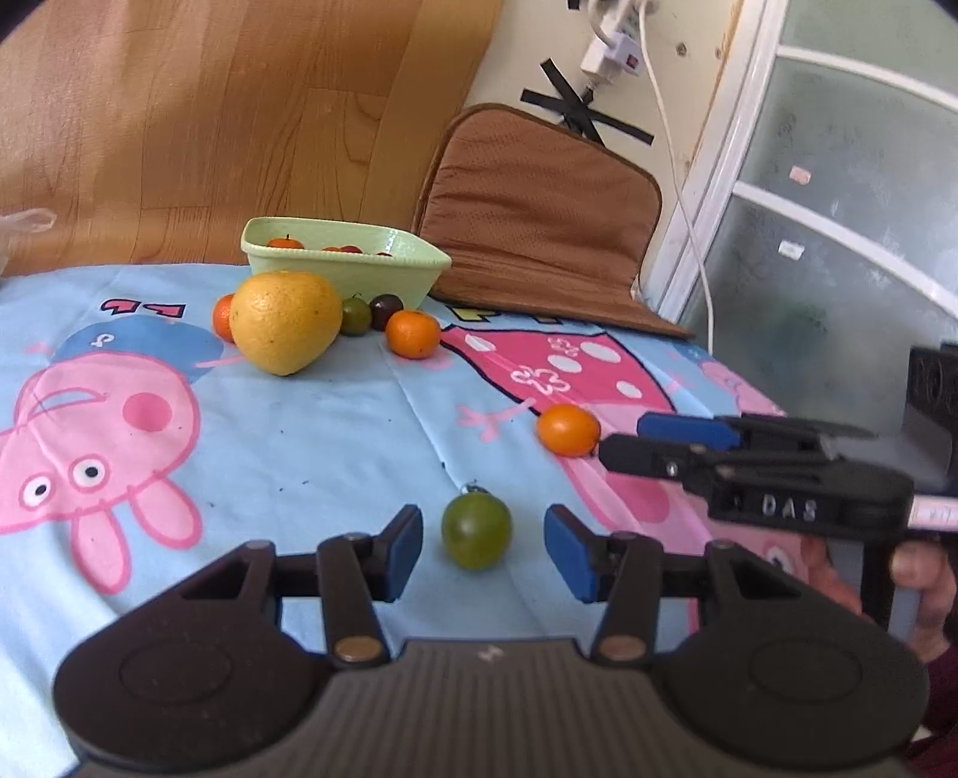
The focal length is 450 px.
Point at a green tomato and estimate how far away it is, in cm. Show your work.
Location: (476, 530)
Edges: (456, 565), (495, 496)
Size in the image = sqrt((495 - 456)^2 + (565 - 496)^2) = 79 px
Physical size ≈ 3.0 cm
Depth = focal length * physical size / size in the image = 450 * 3.0 / 79 = 17.1 cm
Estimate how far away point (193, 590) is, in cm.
6.7
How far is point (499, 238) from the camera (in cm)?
53.8
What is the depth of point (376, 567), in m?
0.099
